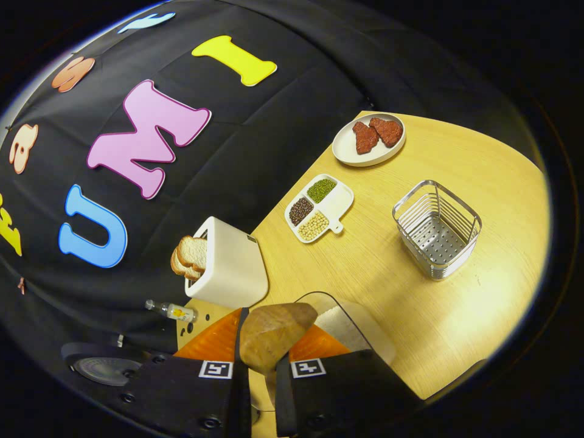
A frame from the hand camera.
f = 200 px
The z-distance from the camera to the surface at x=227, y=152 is 54.4 cm.
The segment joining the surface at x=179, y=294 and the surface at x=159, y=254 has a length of 22.2 cm.
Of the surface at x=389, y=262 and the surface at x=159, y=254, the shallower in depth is the surface at x=389, y=262.
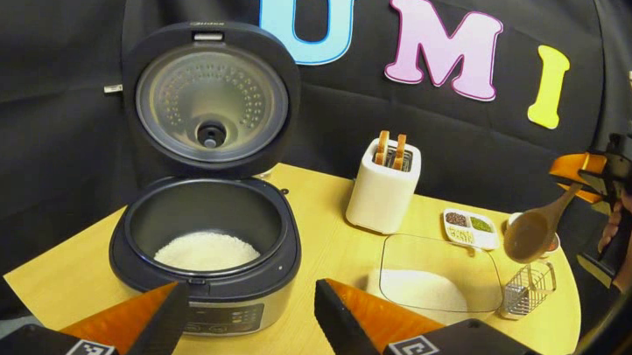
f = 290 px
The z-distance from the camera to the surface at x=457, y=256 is 52.1 cm.
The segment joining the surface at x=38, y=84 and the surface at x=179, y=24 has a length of 64.4 cm.
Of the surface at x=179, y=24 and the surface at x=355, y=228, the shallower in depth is the surface at x=179, y=24.
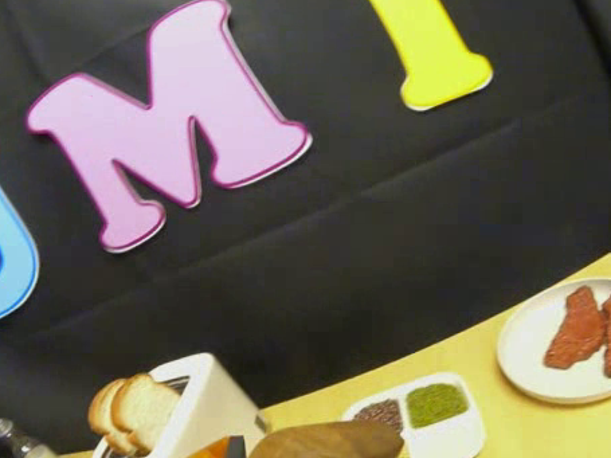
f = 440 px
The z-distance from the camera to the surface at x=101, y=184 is 57.4 cm.
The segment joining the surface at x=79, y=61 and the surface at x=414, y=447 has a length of 71.8 cm.
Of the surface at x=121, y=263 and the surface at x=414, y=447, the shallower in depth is the surface at x=414, y=447.
